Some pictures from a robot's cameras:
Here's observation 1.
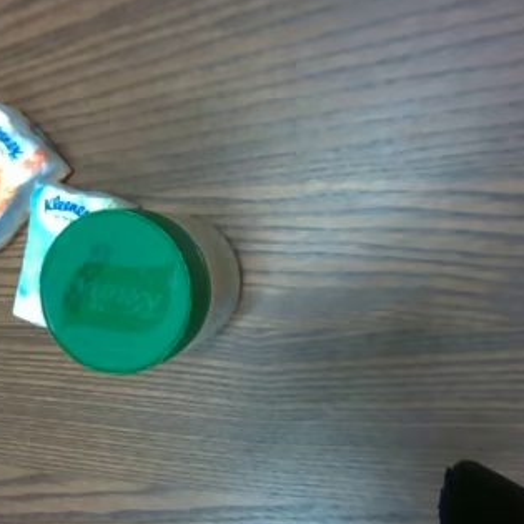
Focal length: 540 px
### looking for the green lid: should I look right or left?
left

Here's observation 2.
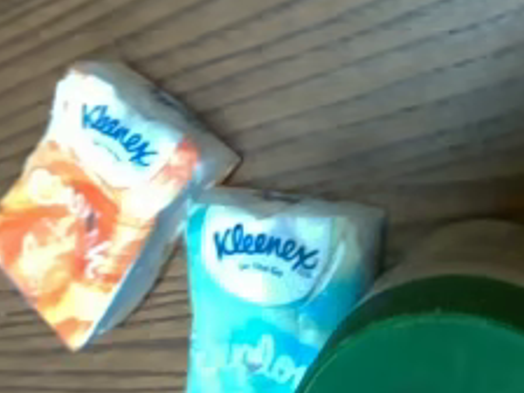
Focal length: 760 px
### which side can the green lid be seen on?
right

